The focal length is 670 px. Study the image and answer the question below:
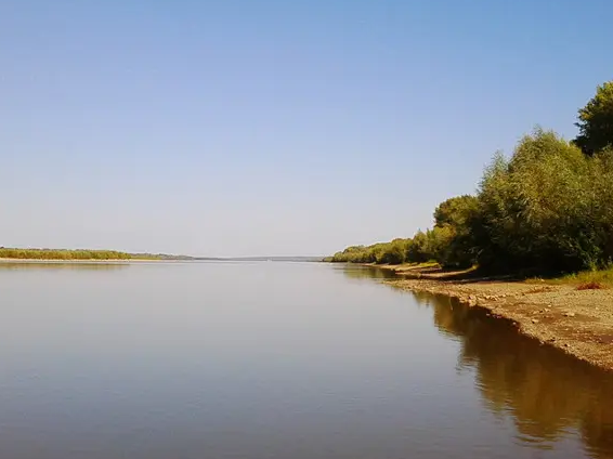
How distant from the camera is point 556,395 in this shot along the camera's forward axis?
1424 cm

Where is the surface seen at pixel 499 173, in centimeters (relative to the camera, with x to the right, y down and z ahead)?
(1711, -493, 5851)

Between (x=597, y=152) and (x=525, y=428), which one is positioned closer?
(x=525, y=428)

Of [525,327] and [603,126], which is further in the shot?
[603,126]

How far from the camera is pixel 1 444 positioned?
439 inches

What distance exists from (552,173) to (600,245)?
7359 mm

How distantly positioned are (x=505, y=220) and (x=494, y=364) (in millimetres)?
33464

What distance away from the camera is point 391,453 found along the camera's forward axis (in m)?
10.4

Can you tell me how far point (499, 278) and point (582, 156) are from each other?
472 inches

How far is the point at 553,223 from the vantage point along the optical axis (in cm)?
4511

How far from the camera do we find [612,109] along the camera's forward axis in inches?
2171

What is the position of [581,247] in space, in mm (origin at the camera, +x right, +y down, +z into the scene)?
(17885, 1164, 42716)

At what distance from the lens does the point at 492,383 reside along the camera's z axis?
15.8 metres

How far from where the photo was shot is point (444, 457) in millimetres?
10200

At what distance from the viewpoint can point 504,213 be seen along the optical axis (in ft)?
166

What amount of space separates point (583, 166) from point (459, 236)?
1770 centimetres

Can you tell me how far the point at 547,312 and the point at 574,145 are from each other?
1334 inches

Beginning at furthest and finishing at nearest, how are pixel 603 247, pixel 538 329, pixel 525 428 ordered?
pixel 603 247, pixel 538 329, pixel 525 428

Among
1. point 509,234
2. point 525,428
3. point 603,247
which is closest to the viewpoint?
point 525,428

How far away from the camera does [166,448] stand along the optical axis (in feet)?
35.3

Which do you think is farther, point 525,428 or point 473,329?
point 473,329

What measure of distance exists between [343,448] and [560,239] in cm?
3704

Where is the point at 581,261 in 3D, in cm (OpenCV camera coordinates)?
(1836, 214, 4383)
